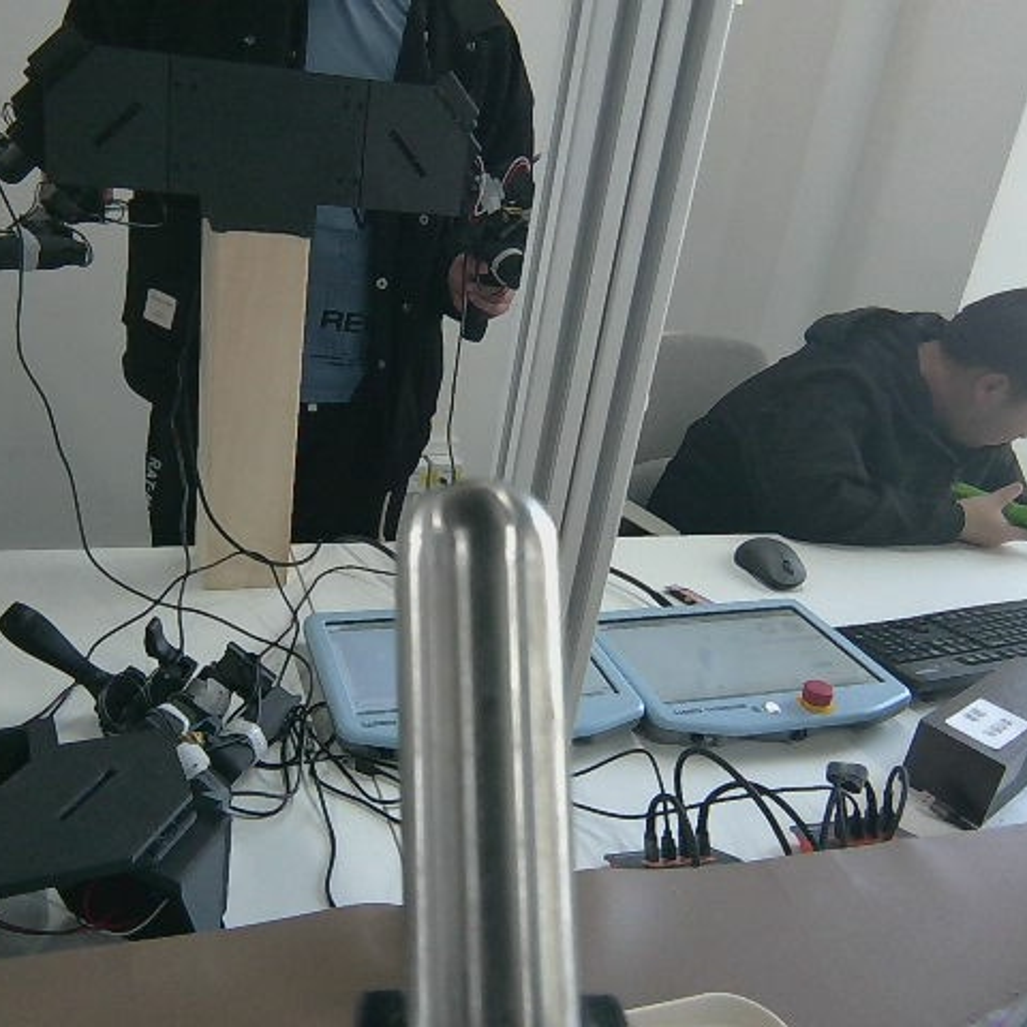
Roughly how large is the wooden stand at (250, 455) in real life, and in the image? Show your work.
True span ~ 39.0 cm
Edge pixels: (248, 588), (255, 235)
Span in the image = sqrt((255 - 248)**2 + (588 - 235)**2) = 353 px
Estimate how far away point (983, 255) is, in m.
2.061
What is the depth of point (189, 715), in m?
0.821
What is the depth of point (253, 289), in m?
0.999
